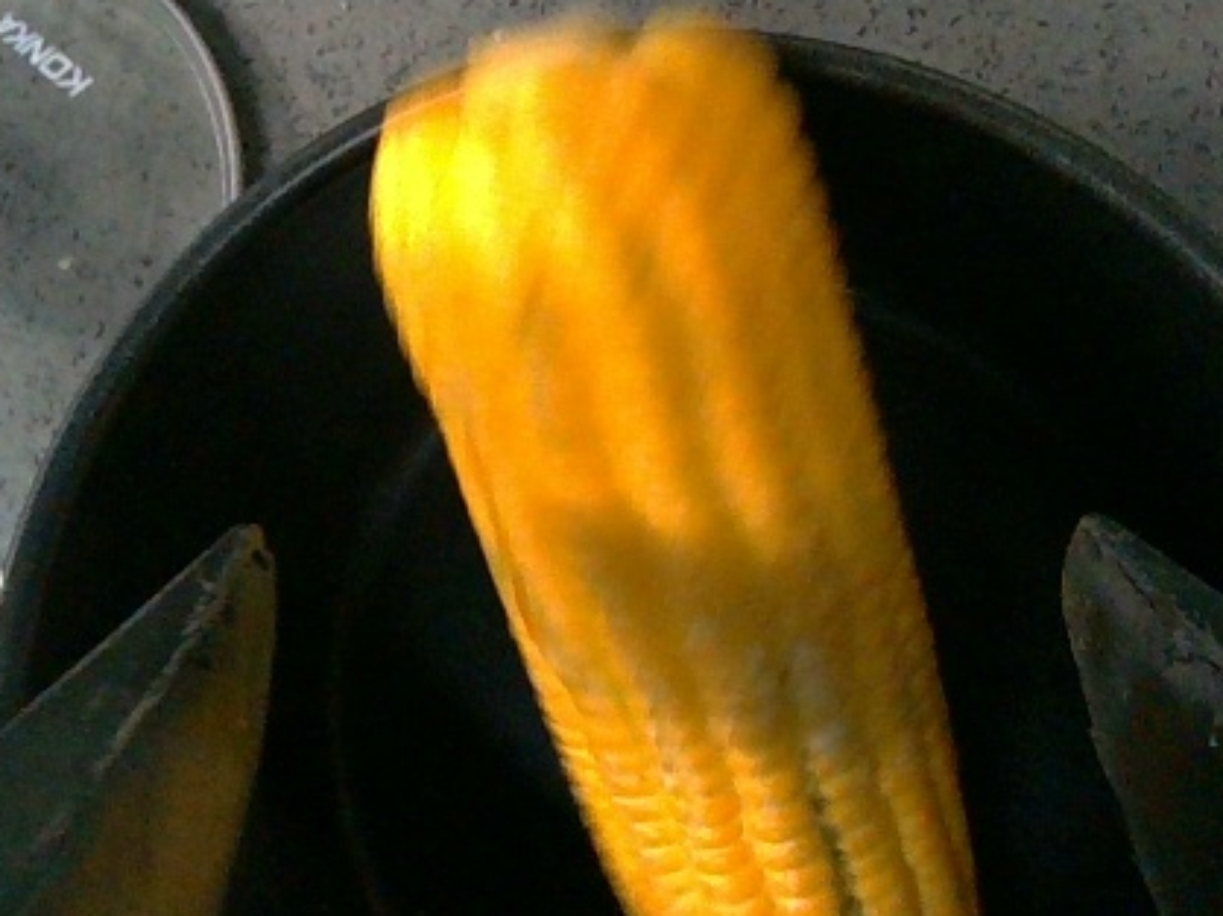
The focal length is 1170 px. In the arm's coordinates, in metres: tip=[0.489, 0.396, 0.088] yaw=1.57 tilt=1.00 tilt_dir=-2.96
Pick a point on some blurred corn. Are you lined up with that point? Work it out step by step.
Blurred corn: pixel (686, 569)
Where the gripper would land if lowered straight down: (706, 612)
Error right in the picture ≈ -0.001 m
Error up in the picture ≈ 0.004 m
Picture right, in the arm's axes = (cos(yaw), sin(yaw)) = (cos(1.57), sin(1.57)) = (0.001, 1.000)
Picture up, in the arm's axes = (-sin(yaw), cos(yaw)) = (-1.000, 0.001)
Move = error right · picture right + error up · picture up = -0.001 · (0.001, 1.000) + 0.004 · (-1.000, 0.001) = (-0.004, -0.001) m
New position = tip + move = (0.489, 0.396) + (-0.004, -0.001) = (0.485, 0.395) m
Distance to move = √((-0.004)² + (-0.001)²) = 0.004 m
Lined up (within 0.02 m)? 0.004 < 0.02, so yes
